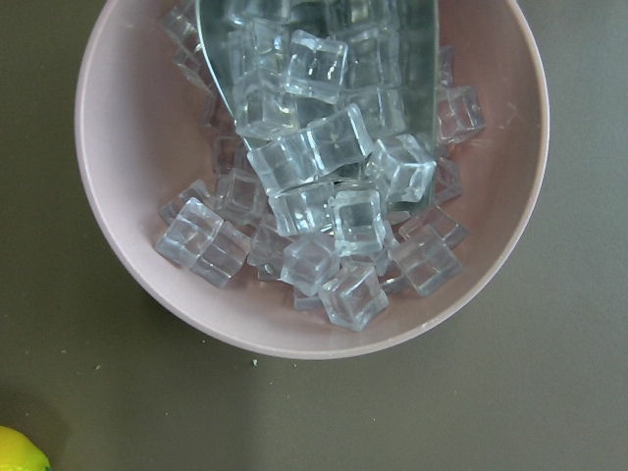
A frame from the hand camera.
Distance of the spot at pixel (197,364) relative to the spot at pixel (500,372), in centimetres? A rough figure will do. 20 cm.
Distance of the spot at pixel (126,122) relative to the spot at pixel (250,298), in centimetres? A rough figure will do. 11 cm.
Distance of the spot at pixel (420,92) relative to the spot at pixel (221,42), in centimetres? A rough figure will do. 9 cm.
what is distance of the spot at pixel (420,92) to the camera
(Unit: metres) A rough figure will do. 0.20 m.
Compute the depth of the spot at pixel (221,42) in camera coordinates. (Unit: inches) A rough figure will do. 8 in.
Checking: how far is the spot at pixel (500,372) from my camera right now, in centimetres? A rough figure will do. 30 cm.
